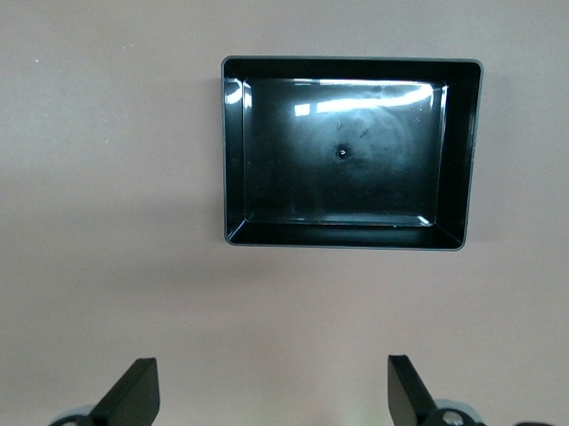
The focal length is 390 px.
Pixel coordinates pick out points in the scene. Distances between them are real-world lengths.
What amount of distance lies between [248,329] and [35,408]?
433 mm

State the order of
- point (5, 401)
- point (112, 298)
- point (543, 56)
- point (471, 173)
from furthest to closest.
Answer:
point (5, 401)
point (112, 298)
point (543, 56)
point (471, 173)

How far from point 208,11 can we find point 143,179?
0.271 meters

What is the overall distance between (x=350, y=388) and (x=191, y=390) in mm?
282

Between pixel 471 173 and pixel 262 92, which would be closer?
pixel 471 173

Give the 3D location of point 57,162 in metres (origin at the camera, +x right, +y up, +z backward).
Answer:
(-0.362, 0.080, -0.633)

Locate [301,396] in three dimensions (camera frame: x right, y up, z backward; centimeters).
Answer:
(2.9, -32.4, -67.7)

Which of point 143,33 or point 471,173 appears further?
point 143,33

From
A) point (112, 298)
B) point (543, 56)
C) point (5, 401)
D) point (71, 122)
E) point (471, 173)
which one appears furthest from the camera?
point (5, 401)

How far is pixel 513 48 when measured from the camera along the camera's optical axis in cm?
55.2

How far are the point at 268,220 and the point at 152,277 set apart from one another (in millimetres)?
220

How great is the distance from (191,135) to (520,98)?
49.7cm

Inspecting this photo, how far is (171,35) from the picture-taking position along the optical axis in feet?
1.923

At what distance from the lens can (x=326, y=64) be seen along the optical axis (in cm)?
52.0

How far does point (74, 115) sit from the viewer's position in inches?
24.32

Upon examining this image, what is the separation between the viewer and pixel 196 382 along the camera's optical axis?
0.687 meters

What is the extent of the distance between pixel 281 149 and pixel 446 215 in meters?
0.266

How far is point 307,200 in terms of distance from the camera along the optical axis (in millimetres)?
617

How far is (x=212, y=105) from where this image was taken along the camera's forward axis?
0.601 meters

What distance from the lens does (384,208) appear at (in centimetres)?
61.0

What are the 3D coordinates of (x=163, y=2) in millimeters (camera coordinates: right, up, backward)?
(-175, 307, -578)

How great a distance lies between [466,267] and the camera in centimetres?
61.4

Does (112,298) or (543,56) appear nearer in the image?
(543,56)
